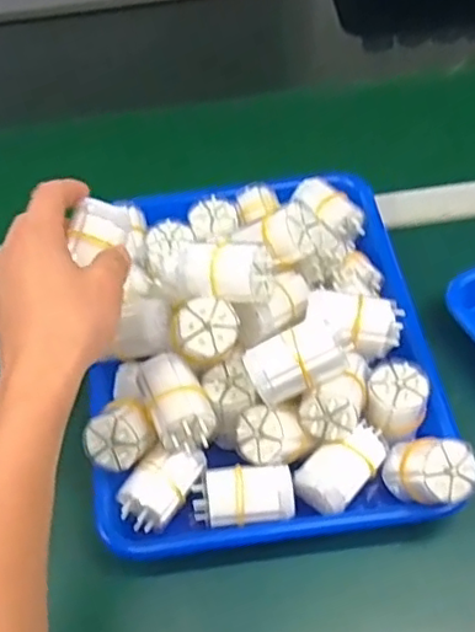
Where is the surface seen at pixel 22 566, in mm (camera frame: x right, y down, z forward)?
(-105, 122, 318)

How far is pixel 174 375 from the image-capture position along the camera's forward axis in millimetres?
456

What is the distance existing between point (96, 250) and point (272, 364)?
0.446 feet

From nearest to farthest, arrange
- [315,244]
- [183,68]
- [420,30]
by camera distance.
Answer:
[315,244] < [420,30] < [183,68]

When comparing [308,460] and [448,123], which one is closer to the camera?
[308,460]

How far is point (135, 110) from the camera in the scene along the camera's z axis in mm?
1109

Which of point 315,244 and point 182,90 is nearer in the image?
point 315,244

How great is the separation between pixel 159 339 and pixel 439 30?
67.9cm

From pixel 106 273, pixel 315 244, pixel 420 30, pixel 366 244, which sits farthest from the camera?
pixel 420 30

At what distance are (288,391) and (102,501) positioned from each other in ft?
0.469

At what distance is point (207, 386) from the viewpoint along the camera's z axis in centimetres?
46.7

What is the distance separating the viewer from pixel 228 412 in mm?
460

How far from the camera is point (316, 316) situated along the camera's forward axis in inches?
18.92

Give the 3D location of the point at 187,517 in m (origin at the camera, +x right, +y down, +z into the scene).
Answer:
(-0.034, 0.136, 0.450)

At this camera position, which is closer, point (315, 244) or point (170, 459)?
point (170, 459)

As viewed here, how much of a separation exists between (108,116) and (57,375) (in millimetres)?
800

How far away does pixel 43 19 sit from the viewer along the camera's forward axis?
103.1 cm

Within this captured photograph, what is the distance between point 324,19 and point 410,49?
12.2cm

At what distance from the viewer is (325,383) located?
1.456 ft

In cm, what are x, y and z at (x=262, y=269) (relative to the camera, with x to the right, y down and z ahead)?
(1.5, -2.5, 45.7)

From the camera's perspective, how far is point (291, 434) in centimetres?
45.2

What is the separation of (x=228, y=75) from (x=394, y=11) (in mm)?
244

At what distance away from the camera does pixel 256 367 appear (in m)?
0.432
